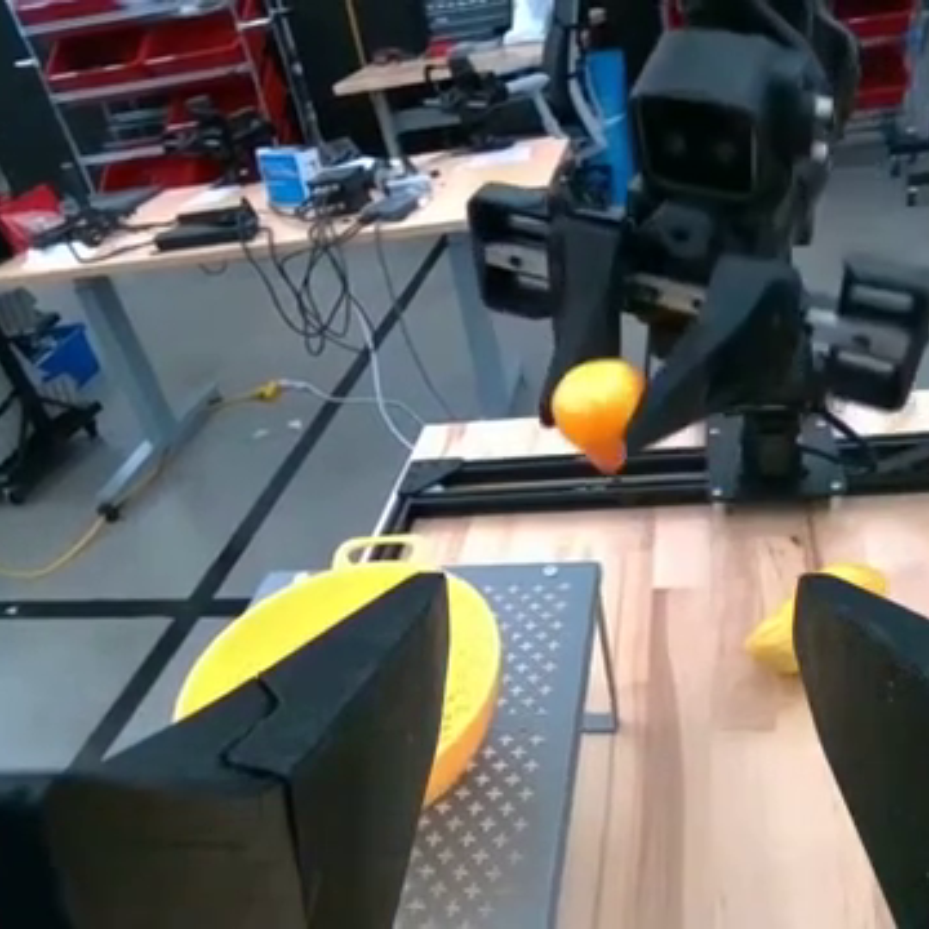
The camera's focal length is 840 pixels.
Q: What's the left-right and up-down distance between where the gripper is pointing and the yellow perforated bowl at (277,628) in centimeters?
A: left: 15.5 centimetres, then down: 17.0 centimetres
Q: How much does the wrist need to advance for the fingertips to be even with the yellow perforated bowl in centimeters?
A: 28.5 centimetres
